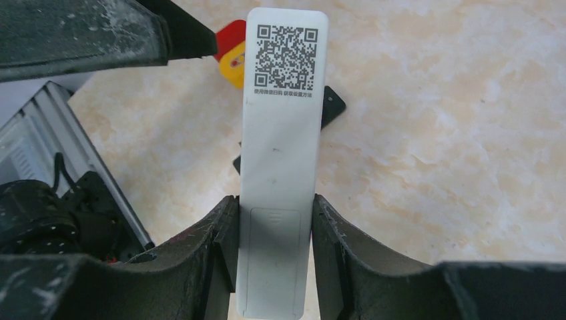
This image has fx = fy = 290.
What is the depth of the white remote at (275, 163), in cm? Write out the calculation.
Real size ≈ 3.3 cm
Endpoints: (242, 161), (316, 166)
Size in the image = √((316 - 242)² + (166 - 161)²) = 74 px
Depth = focal length × real size / size in the image = 290 × 3.3 / 74 = 12.9 cm
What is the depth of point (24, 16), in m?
0.080
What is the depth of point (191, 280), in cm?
6.4
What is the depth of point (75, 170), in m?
0.437
